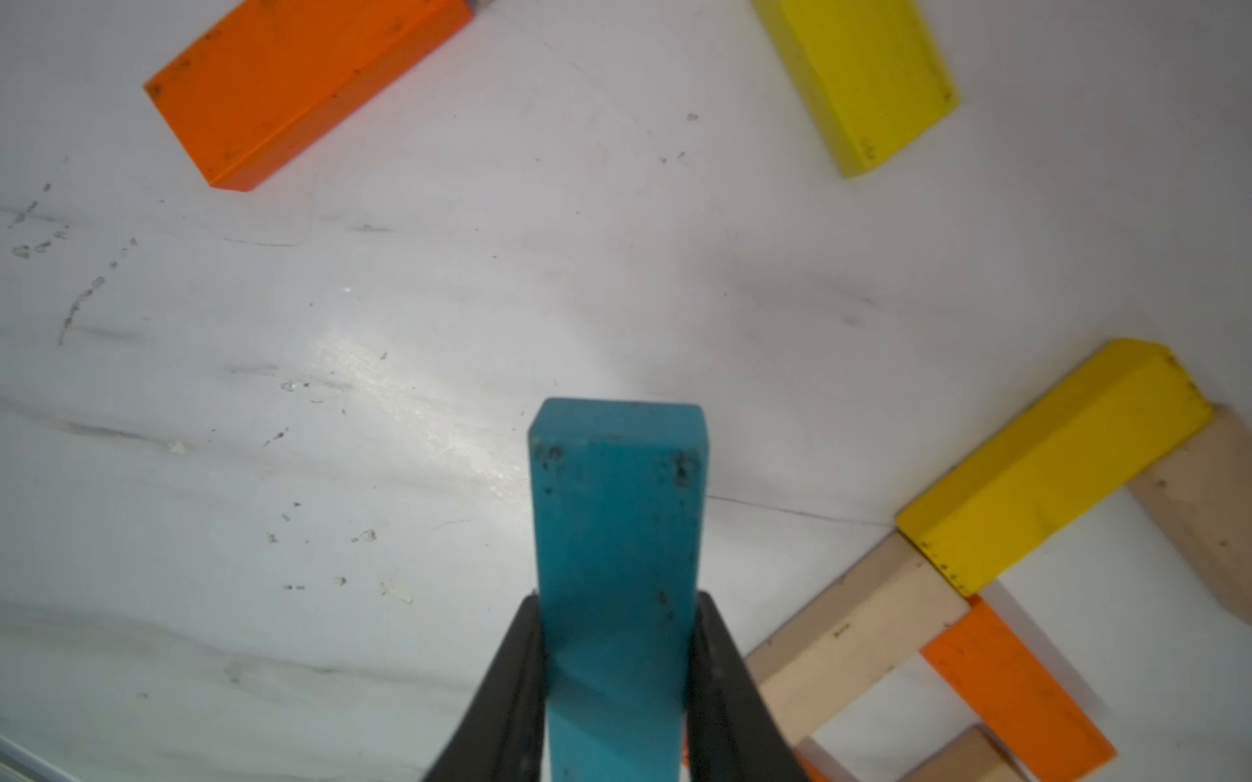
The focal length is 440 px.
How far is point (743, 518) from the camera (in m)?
0.163
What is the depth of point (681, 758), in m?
0.084
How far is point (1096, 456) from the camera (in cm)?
14.0
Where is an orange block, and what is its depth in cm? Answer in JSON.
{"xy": [988, 666], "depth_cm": 16.1}
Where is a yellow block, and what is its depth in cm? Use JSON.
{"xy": [1128, 405], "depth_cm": 13.7}
